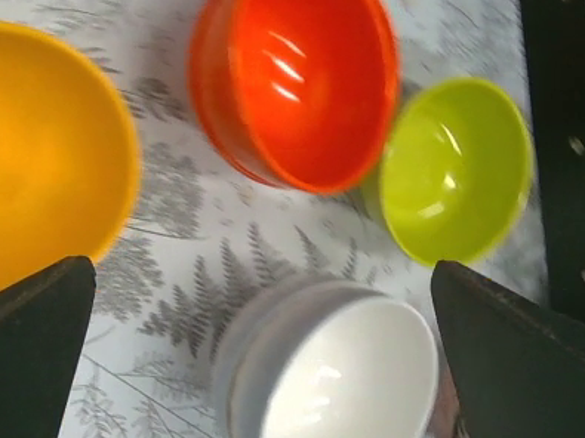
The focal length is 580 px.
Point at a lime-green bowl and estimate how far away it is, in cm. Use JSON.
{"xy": [448, 187], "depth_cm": 38.3}
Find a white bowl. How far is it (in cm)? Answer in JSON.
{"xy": [326, 366], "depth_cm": 33.3}
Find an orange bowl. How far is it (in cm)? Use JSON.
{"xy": [293, 51], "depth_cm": 29.1}
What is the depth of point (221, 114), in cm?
24.0
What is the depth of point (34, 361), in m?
0.11
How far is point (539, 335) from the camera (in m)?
0.09
